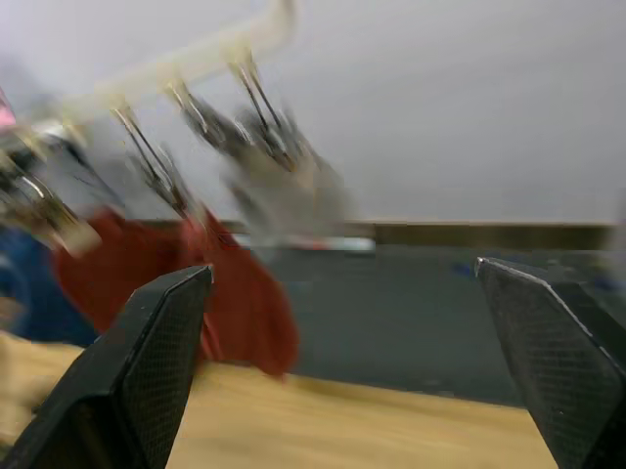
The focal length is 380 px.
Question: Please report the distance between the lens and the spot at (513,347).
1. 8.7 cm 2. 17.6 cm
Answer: 1

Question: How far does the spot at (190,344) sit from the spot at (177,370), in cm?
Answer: 0.8 cm

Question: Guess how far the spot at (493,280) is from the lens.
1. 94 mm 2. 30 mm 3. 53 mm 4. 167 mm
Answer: 1

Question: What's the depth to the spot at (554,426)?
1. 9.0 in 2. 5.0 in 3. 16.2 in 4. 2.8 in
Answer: 4

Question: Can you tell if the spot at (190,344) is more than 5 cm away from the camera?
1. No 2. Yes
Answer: 2

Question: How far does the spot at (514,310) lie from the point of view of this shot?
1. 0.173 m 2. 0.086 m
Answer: 2

